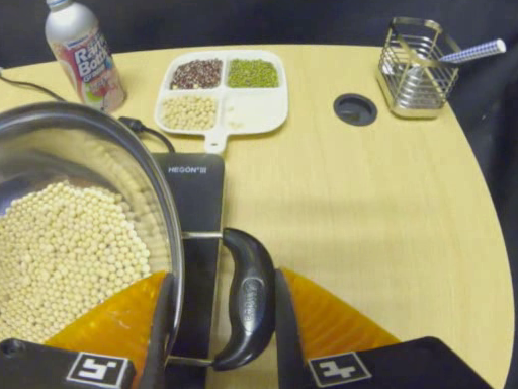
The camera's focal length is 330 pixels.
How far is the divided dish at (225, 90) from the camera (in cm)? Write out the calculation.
Actual size ≈ 16.1 cm
Edge pixels: (157, 101), (288, 101)
Size in the image = 288 − 157 = 131 px
Distance from the camera = focal length × actual size ÷ size in the image = 330 × 16.1 ÷ 131 = 40.6 cm
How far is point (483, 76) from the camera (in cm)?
53.1
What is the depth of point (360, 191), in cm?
28.7
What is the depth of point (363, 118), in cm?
34.5
